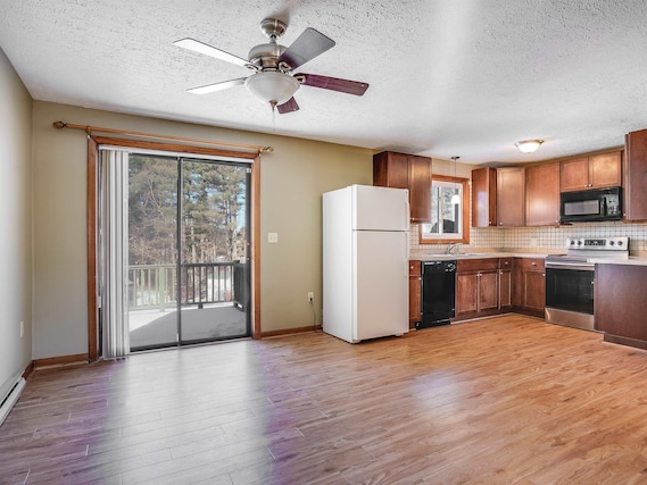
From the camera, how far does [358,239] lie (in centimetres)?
414

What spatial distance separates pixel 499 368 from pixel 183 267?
3577 millimetres

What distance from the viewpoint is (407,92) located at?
10.2ft

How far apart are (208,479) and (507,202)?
5.54 m

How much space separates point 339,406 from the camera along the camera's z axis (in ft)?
8.50

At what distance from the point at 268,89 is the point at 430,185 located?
12.0ft

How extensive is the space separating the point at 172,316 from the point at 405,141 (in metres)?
3.84

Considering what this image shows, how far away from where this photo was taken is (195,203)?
173 inches

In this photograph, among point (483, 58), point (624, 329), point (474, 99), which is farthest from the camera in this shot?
point (624, 329)

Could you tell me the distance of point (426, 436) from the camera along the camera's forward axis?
216 cm

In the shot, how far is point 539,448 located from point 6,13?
375 centimetres

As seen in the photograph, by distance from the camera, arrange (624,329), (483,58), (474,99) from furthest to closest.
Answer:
(624,329), (474,99), (483,58)

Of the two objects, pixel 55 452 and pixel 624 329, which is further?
pixel 624 329

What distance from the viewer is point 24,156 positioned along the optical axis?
10.4 ft

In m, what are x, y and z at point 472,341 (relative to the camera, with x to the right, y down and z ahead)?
(1.68, 1.11, 4.20)

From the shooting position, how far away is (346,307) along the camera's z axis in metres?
4.25

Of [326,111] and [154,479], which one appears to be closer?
[154,479]

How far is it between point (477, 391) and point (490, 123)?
2.66 metres

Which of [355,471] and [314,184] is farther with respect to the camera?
[314,184]

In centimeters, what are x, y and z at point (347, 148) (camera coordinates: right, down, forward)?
(32, -125, 499)

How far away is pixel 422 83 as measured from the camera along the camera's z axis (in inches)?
115

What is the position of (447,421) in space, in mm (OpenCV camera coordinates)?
(774, 1119, 2328)

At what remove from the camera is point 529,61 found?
2.52 metres
